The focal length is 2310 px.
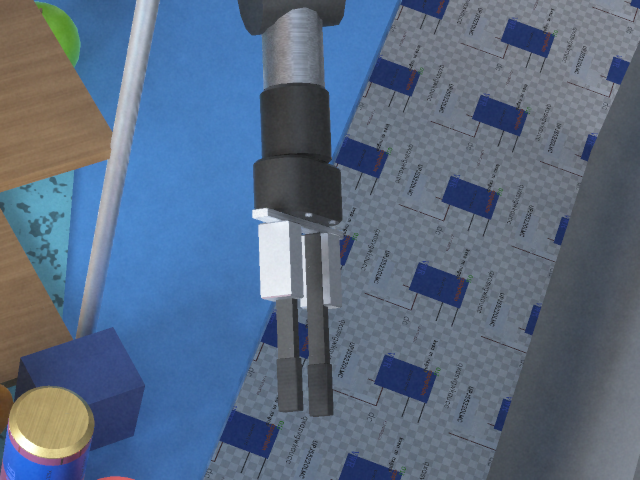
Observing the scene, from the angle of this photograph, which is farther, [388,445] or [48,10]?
[388,445]

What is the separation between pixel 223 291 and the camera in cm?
168.3

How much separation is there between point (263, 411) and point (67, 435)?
1271mm

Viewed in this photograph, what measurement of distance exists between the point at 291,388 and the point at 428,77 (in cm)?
158.0

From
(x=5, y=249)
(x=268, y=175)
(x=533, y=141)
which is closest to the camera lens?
(x=268, y=175)

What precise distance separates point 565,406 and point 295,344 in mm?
534

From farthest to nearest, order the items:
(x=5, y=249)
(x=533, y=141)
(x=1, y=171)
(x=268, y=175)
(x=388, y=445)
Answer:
1. (x=533, y=141)
2. (x=388, y=445)
3. (x=5, y=249)
4. (x=268, y=175)
5. (x=1, y=171)

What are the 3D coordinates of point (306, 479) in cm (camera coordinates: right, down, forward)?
(-1.5, 27.4, 264.5)

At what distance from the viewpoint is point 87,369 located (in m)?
1.54

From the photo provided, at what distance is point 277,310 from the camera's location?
152.7 cm

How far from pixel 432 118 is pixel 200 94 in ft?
4.08

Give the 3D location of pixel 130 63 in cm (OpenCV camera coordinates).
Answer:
(-11.2, -10.4, 136.0)

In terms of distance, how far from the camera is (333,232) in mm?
1590

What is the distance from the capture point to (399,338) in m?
2.79

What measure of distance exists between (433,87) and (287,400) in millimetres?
1571

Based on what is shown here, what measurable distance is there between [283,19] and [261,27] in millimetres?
16

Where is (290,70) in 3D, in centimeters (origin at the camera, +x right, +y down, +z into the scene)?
(-2.0, -11.4, 155.5)

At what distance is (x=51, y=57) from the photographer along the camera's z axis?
1462mm

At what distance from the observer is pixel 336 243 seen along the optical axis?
1.58 metres

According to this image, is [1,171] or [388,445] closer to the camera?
[1,171]

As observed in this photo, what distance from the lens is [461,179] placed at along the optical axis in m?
2.96

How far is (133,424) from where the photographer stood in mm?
1578
